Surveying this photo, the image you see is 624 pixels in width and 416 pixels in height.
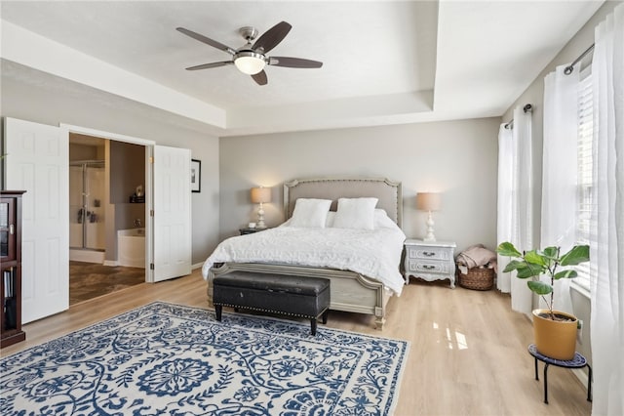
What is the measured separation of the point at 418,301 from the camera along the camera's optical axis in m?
4.02

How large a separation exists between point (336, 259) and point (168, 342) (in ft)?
5.36

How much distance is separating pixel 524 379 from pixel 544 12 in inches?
93.3

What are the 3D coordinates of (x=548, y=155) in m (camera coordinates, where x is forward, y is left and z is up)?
(2.54, -1.80, 0.40)

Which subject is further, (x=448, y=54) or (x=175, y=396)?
(x=448, y=54)

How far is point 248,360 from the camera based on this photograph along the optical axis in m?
2.49

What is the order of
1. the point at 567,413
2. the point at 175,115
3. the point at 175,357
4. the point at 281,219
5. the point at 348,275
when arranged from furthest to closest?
the point at 281,219 → the point at 175,115 → the point at 348,275 → the point at 175,357 → the point at 567,413

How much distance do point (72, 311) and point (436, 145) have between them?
5.13 metres

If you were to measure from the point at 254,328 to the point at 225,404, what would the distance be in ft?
3.69

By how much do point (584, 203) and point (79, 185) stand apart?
8338 mm

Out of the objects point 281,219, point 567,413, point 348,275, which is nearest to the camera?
point 567,413

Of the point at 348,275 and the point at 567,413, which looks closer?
the point at 567,413

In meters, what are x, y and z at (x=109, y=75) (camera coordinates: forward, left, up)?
(3.60, 2.19, 1.43)

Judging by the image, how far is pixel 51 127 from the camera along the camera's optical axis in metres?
3.49

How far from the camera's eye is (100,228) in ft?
22.3

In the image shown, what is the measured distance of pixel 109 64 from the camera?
3.59m

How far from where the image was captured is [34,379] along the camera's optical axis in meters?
2.23

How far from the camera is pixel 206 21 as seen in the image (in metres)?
2.73

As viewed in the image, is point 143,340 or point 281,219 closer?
point 143,340

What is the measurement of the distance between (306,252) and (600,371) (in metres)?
2.26

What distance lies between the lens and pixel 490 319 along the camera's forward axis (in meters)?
3.37

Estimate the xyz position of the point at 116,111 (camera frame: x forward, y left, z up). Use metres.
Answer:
(4.34, 2.55, 1.25)

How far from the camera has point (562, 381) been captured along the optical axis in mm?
2238
